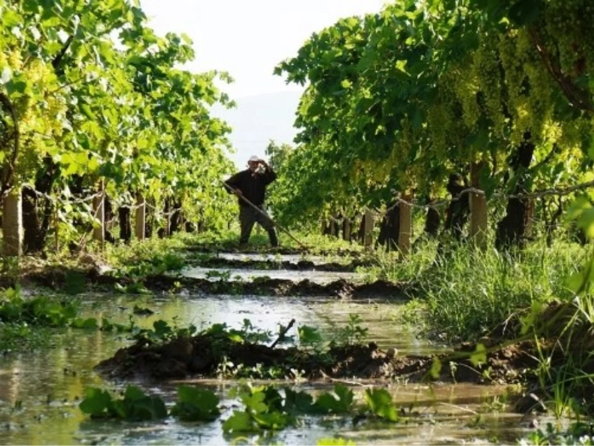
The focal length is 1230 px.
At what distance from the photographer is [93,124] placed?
12328 millimetres

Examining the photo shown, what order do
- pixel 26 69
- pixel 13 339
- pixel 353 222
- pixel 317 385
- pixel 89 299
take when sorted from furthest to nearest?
pixel 353 222 → pixel 89 299 → pixel 26 69 → pixel 13 339 → pixel 317 385

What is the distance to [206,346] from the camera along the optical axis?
26.9ft

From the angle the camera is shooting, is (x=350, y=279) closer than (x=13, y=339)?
No

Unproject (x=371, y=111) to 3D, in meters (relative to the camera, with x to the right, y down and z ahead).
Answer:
(0.72, -1.09, 12.00)

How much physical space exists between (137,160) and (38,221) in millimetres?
2010

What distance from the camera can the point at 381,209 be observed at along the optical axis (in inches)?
1442

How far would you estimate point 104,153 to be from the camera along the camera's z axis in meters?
15.7

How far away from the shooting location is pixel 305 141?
25585mm

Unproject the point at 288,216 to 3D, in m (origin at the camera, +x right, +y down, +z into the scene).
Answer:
(-0.28, -0.22, 41.62)

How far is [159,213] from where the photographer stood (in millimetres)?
37306

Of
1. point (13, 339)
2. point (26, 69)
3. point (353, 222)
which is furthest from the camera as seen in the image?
point (353, 222)

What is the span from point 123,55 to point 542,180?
6189 millimetres

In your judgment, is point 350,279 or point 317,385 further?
point 350,279

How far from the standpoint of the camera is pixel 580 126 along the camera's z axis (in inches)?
332

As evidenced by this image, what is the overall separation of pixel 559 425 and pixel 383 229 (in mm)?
26415

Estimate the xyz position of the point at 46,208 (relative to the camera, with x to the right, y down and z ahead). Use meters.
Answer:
(-3.78, -0.22, 18.74)

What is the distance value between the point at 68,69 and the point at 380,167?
449cm

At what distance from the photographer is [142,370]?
772cm

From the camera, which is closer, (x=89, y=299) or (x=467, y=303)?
(x=467, y=303)

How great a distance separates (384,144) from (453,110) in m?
1.63

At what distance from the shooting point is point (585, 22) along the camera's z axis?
5.06m

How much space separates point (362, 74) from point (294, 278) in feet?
25.2
